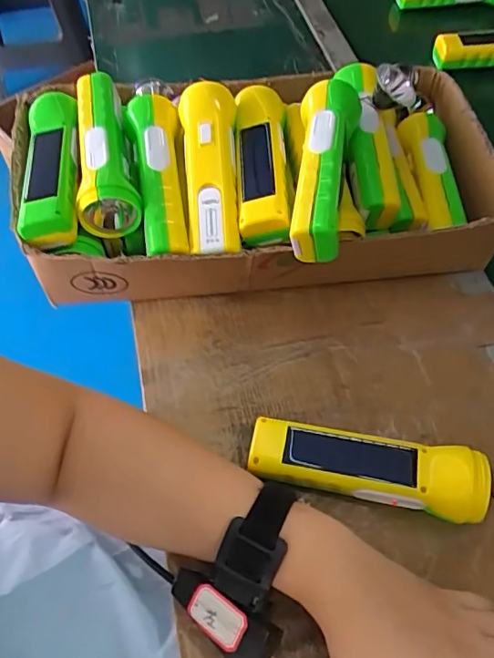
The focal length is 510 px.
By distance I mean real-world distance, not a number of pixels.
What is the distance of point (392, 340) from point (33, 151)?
14.24 inches

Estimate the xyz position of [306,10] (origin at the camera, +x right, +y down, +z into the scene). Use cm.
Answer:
(8.6, -45.7, 73.4)

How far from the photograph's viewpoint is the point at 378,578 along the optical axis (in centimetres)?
28.5

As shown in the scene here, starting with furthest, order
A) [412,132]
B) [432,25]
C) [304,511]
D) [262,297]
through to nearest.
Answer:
1. [432,25]
2. [412,132]
3. [262,297]
4. [304,511]

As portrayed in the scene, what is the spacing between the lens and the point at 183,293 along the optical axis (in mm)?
460

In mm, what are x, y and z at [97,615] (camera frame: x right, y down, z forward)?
(-110, 212, 378)

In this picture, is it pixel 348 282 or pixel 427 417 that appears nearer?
pixel 427 417

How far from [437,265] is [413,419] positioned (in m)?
0.153

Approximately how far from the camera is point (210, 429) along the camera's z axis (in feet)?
1.335

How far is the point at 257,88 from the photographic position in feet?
1.593

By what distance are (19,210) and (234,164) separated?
18.3 cm

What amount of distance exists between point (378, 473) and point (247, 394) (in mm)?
123

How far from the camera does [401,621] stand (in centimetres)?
27.7

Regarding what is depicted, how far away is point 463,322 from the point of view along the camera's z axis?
0.468m

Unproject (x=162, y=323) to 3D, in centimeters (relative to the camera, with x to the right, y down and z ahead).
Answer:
(-7.6, -0.5, 46.2)

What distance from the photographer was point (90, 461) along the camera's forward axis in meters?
0.337

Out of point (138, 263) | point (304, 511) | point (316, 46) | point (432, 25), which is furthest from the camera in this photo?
point (432, 25)

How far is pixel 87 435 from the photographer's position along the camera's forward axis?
342 millimetres

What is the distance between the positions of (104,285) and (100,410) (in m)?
0.123

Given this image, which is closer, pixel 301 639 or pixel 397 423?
pixel 301 639

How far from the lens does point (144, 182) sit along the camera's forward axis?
1.452 feet

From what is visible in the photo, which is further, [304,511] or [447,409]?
[447,409]

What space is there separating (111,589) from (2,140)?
1.264m
